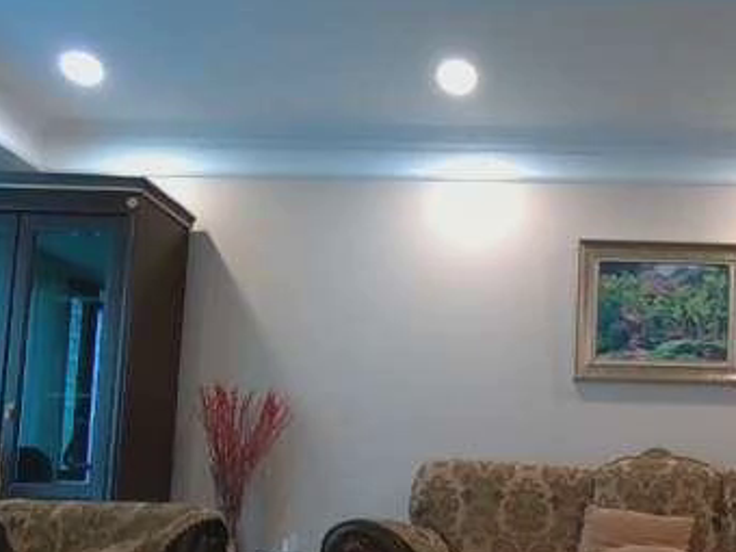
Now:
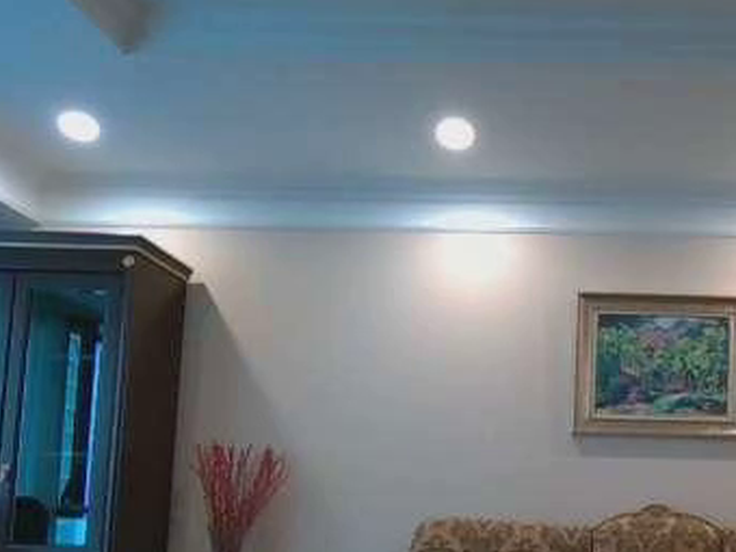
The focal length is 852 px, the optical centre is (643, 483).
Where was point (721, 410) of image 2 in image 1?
[722, 356]
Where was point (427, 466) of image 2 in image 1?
[429, 411]
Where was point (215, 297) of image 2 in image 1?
[218, 245]
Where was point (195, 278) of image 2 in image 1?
[198, 226]
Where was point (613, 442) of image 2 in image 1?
[614, 388]
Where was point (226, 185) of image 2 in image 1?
[228, 133]
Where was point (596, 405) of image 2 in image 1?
[596, 352]
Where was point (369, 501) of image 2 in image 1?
[371, 445]
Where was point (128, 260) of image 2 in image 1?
[132, 202]
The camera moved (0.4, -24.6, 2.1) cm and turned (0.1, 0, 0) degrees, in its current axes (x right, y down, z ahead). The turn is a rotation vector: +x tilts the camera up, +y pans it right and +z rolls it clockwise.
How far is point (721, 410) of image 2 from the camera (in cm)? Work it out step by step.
Same point in image 1: (722, 356)
Lens distortion: small
Without the rotation = (722, 356) rotated by (-0.1, 0, 0) degrees = (722, 358)
Parallax in y = 358 - 410 = -52 px
Pixels from centre = 358 - 483 = -125 px
Depth = (focal length * move down - pixels from centre * move ahead) / parallax = (852 * (-24.6) - (-125) * 2.1) / (-52) = (-20959.2 - (-262.5)) / (-52) = -20696.7 / (-52) = 398.0 cm
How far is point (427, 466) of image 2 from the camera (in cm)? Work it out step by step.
Same point in image 1: (429, 411)
Lens distortion: small
Without the rotation = (429, 411) rotated by (-0.1, 0, 0) degrees = (429, 412)
Parallax in y = 412 - 466 = -54 px
Pixels from centre = 412 - 483 = -71 px
Depth = (focal length * move down - pixels from centre * move ahead) / parallax = (852 * (-24.6) - (-71) * 2.1) / (-54) = (-20959.2 - (-149.1)) / (-54) = -20810.1 / (-54) = 385.4 cm
